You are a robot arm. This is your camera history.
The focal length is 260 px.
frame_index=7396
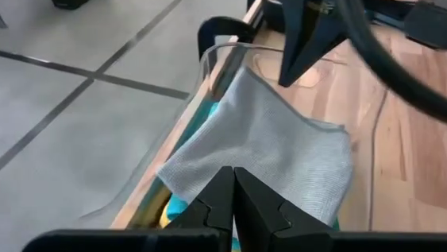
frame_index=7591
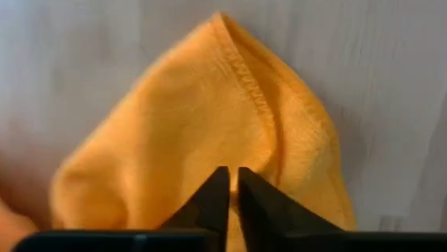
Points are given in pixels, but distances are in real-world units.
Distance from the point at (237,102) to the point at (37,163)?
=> 0.4 ft
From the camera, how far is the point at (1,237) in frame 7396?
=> 3.6 ft
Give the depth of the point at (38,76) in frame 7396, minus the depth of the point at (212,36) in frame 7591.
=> 5.9 ft
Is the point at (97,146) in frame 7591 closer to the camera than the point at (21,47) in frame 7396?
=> yes
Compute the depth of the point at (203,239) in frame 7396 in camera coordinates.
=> 0.1 ft
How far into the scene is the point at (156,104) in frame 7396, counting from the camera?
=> 5.4 ft
